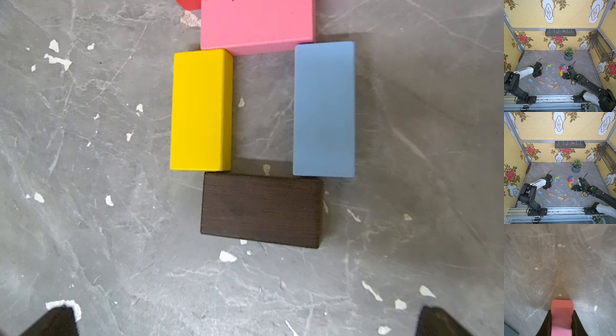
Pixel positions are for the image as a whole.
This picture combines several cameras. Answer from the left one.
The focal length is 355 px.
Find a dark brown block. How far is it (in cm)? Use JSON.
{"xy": [261, 210], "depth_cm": 17.1}
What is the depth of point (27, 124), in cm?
23.8
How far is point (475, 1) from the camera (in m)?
0.167
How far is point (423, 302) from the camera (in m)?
0.160
